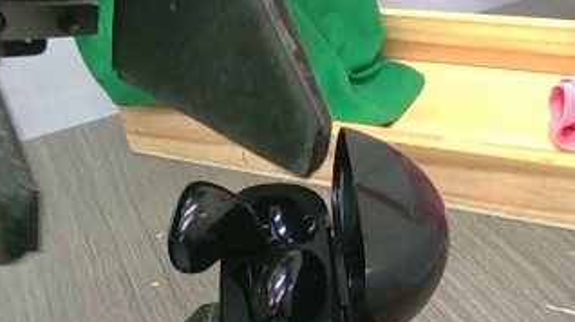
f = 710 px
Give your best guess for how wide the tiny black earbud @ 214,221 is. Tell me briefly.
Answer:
In reality, the tiny black earbud @ 214,221 is 1.5 centimeters wide.
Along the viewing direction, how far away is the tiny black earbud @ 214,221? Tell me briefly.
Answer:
From the viewpoint of this photo, the tiny black earbud @ 214,221 is 12.0 centimeters away.
